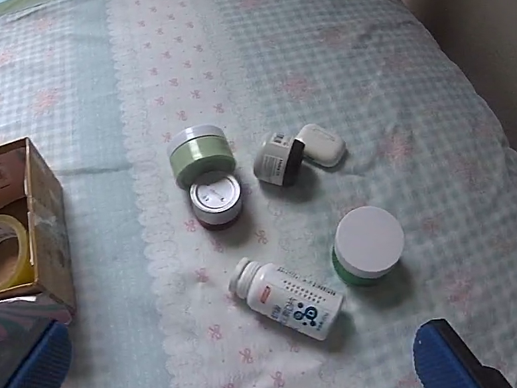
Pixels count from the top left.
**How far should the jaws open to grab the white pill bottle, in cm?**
4.7 cm

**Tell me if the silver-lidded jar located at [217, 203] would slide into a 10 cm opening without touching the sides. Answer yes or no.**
yes

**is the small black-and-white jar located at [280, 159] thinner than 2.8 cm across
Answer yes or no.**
no

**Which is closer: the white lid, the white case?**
the white lid

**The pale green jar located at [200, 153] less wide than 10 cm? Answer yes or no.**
yes

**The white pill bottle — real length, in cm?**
10.5 cm

